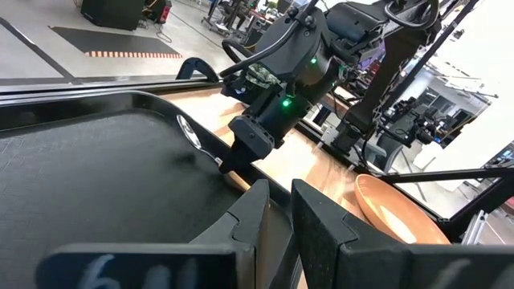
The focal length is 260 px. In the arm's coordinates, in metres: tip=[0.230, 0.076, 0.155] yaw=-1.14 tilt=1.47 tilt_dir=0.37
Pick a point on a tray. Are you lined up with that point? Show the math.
Tray: at (108, 179)
Where the gripper would land if lowered straight down: below the image
Offset right in the image ≈ -0.108 m
Offset up in the image ≈ 0.150 m
Image right, in the arm's axes = (cos(yaw), sin(yaw)) = (cos(-1.14), sin(-1.14)) = (0.418, -0.909)
Image up, in the arm's axes = (-sin(yaw), cos(yaw)) = (0.909, 0.418)
Move = offset right × image right + offset up × image up = -0.108 × (0.418, -0.909) + 0.150 × (0.909, 0.418) = (0.091, 0.161) m
Goal = tip + move = (0.230, 0.076) + (0.091, 0.161) = (0.321, 0.237) m
Length of the move = √(0.091² + 0.161²) = 0.185 m
Lined up (within 0.02 m)? 0.185 ≥ 0.02, so no
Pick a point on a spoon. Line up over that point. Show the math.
Spoon: at (191, 136)
Where the gripper would land if lowered straight down: below the image
Offset right in the image ≈ -0.050 m
Offset up in the image ≈ 0.293 m
Image right, in the arm's axes = (cos(yaw), sin(yaw)) = (cos(-1.14), sin(-1.14)) = (0.418, -0.909)
Image up, in the arm's axes = (-sin(yaw), cos(yaw)) = (0.909, 0.418)
Move = offset right × image right + offset up × image up = -0.050 × (0.418, -0.909) + 0.293 × (0.909, 0.418) = (0.245, 0.168) m
Goal = tip + move = (0.230, 0.076) + (0.245, 0.168) = (0.475, 0.244) m
Length of the move = √(0.245² + 0.168²) = 0.297 m
Lined up before moving (within 0.02 m)? 0.297 ≥ 0.02, so no
